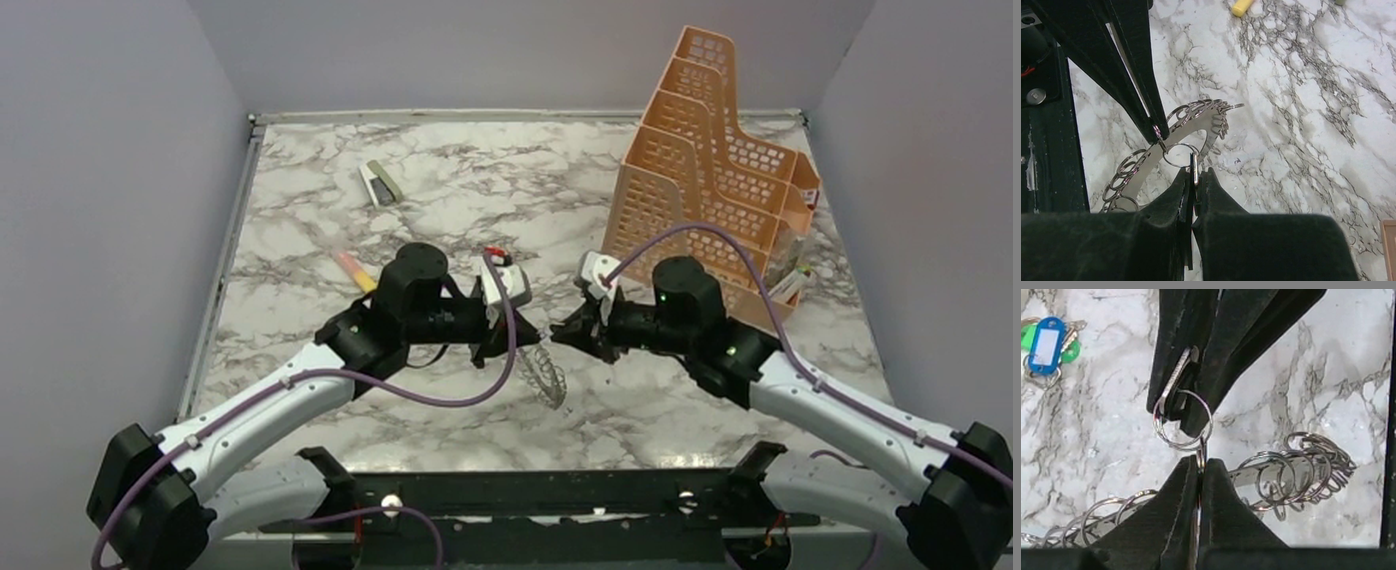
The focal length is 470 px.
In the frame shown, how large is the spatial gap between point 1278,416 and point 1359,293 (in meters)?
0.140

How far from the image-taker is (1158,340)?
0.499ft

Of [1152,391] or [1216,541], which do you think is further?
[1152,391]

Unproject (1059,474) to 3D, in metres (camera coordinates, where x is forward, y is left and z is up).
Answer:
(0.337, 0.105, -0.031)

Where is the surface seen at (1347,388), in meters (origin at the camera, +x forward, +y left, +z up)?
(0.371, -0.111, 0.033)

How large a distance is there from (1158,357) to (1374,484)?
245mm

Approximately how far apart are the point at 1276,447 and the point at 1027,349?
20.6 centimetres

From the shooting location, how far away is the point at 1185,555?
0.077 metres

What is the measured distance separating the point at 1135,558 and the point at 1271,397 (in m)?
0.302

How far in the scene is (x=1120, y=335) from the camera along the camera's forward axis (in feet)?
1.235

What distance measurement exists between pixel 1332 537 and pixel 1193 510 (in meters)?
0.251

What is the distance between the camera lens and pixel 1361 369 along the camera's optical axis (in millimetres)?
377

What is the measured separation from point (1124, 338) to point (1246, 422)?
0.387 feet

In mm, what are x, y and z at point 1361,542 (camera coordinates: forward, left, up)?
(331, -108, -80)

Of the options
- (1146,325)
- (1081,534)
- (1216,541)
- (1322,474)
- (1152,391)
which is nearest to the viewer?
(1216,541)

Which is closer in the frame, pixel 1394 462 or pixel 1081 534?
pixel 1081 534

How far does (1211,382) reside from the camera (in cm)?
15.2

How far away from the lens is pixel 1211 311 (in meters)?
0.152

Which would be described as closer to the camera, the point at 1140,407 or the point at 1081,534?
the point at 1081,534

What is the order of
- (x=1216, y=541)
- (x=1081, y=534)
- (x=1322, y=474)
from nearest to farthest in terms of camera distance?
(x=1216, y=541) → (x=1081, y=534) → (x=1322, y=474)

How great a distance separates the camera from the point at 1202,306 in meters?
0.147

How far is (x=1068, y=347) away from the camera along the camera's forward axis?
36.9 centimetres

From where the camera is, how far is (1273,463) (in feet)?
1.126
